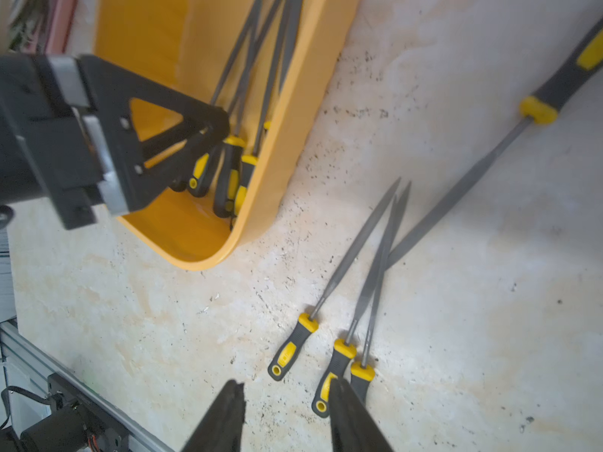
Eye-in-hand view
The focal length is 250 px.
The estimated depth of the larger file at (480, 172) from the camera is 6.0 inches.
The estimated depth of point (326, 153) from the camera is 7.3 inches.
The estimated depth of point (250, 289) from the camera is 8.8 inches.
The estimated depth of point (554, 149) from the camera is 5.5 inches.
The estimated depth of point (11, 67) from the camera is 3.7 inches.
